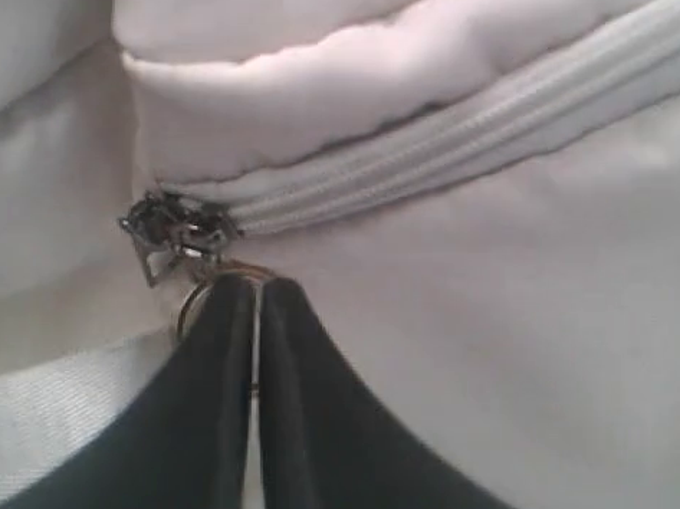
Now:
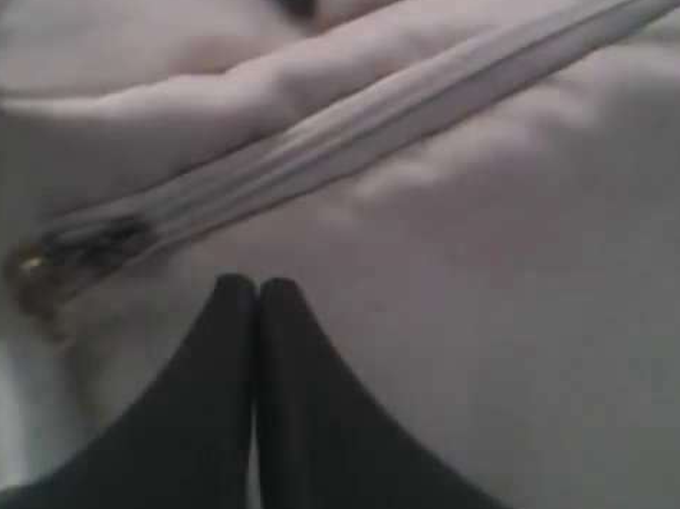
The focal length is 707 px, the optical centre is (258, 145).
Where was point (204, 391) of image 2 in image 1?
on the gripper
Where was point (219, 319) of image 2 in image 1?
on the gripper
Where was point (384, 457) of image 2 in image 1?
on the gripper
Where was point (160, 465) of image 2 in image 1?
on the gripper
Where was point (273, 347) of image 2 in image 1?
on the gripper
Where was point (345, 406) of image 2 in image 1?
on the gripper
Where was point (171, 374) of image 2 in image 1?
on the gripper
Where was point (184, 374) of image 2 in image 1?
on the gripper
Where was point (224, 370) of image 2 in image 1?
on the gripper
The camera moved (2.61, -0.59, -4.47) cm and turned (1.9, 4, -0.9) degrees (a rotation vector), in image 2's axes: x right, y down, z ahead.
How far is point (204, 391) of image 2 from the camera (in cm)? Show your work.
Match in image 1: it moves with the camera, so can't triangulate
Depth by eye ≈ 8.1 cm
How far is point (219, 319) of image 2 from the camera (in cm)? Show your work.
Match in image 1: it moves with the camera, so can't triangulate
Depth by eye ≈ 9.9 cm
